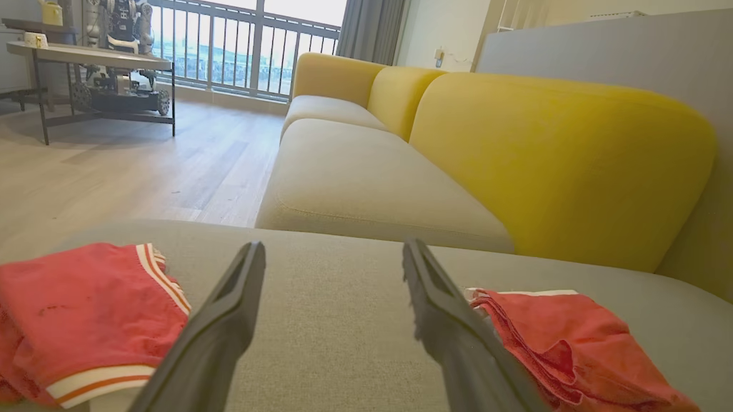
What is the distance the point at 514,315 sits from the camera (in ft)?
1.066

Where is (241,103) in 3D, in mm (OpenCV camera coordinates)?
(-1353, -1114, 3725)

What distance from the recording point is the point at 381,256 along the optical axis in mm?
478

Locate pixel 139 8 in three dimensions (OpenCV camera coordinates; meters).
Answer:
(-1.632, -1.433, 2.379)

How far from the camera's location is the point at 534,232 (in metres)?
0.819

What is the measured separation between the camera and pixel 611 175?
72.4 cm

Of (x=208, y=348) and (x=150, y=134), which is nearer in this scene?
(x=208, y=348)

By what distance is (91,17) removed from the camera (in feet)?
7.338

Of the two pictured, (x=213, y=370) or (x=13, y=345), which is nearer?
(x=213, y=370)

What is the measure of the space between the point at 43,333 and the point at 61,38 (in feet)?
10.272

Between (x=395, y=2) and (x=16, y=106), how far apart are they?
3326 mm

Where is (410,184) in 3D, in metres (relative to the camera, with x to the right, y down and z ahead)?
(0.111, -0.054, 0.912)

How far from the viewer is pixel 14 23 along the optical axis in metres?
2.008

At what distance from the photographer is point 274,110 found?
3786 millimetres

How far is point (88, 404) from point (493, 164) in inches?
39.75

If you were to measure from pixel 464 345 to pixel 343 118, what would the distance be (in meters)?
1.862

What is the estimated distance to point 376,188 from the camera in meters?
0.815

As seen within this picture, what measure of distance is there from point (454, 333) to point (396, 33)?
4.022 meters

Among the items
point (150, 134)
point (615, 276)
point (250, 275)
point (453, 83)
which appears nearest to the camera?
point (250, 275)

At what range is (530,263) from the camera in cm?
56.3

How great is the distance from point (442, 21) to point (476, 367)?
2.780 metres

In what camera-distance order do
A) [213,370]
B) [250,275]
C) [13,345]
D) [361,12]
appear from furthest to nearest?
1. [361,12]
2. [13,345]
3. [250,275]
4. [213,370]

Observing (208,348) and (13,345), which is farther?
(13,345)
